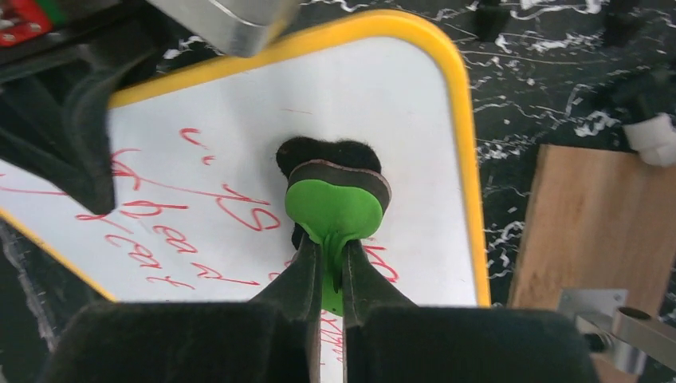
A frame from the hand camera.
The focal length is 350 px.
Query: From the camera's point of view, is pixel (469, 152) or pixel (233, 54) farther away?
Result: pixel (469, 152)
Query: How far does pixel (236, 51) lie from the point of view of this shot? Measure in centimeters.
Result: 7.7 centimeters
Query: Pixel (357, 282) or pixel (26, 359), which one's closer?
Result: pixel (357, 282)
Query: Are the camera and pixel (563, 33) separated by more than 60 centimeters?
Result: no
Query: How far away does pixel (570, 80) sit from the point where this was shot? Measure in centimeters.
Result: 37.9 centimeters
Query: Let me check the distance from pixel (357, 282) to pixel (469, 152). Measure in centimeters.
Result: 5.8 centimeters
